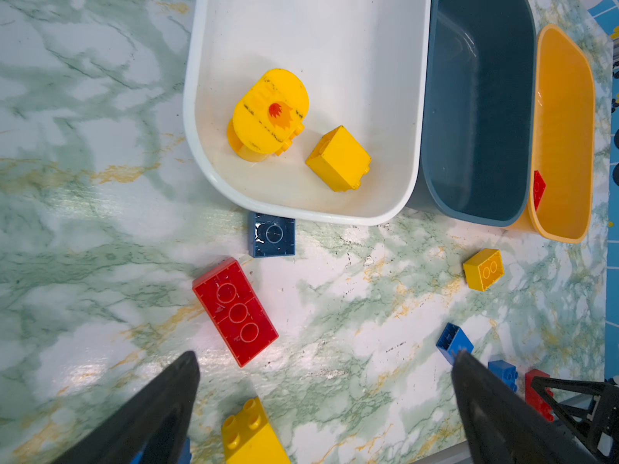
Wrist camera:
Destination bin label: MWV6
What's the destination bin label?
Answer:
The destination bin label is MWV6.
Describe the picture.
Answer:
Colorful toy bricks lie on a marble-patterned surface near white, dark blue and orange bins, with dark gripper fingers in the foreground.
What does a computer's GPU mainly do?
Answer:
Renders graphics and runs parallel calculations
Tell me how far into the scene the dark blue brick at <272, 239> sits, measured from the camera.
Answer:
20.5 cm
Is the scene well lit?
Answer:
Yes, the scene is bright, with some glare reflecting off the shiny surface.
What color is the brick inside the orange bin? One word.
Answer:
Red
